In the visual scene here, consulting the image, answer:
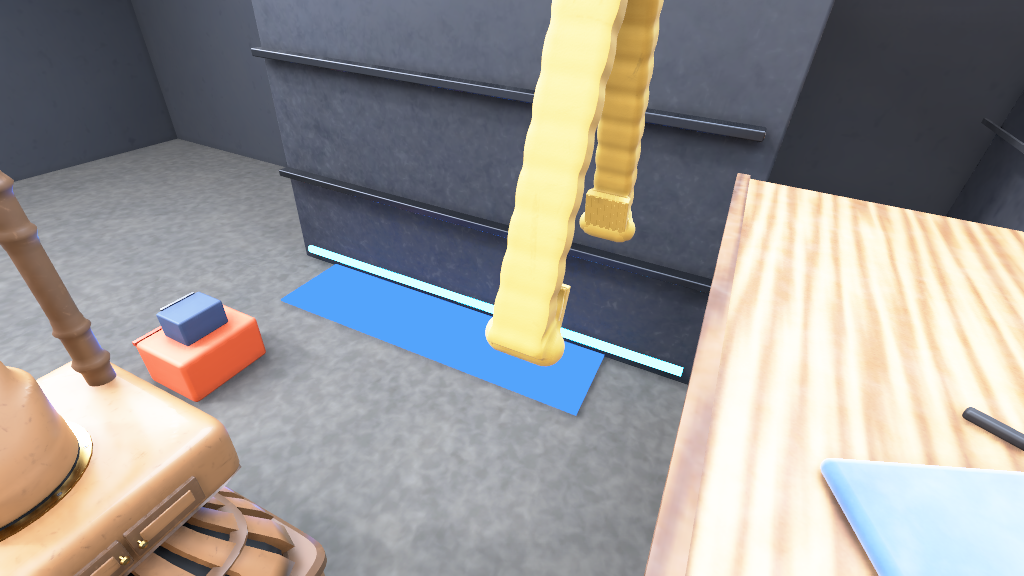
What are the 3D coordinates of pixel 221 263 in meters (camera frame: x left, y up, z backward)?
(1.447, 0.122, -2.385)

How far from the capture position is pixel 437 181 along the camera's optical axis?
74.19 inches

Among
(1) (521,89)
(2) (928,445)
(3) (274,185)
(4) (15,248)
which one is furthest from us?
(3) (274,185)

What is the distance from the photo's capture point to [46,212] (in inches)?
107.21

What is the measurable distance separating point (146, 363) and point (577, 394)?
4.985ft

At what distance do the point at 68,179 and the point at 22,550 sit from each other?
356.4 centimetres

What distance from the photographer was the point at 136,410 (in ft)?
2.446

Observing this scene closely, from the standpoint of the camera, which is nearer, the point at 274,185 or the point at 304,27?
the point at 304,27

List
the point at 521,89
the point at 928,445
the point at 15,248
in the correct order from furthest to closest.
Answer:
the point at 521,89
the point at 15,248
the point at 928,445

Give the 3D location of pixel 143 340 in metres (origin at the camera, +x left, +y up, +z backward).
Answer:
(1.262, -0.180, -1.640)

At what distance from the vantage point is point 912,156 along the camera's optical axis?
1.885 metres

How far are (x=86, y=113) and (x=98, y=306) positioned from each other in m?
2.083

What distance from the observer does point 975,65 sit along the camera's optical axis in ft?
5.525

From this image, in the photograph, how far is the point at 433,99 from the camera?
5.619 ft

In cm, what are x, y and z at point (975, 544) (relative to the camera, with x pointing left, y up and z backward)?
(-40.2, -22.3, -41.6)

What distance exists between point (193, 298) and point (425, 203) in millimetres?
901

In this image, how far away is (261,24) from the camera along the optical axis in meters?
1.877

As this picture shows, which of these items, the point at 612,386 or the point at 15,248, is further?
the point at 612,386

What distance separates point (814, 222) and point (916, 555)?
75.8 cm

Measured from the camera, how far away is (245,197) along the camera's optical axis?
3021mm

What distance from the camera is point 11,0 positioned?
2796 mm

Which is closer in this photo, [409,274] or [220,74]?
[409,274]

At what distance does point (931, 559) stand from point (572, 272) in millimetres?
1453
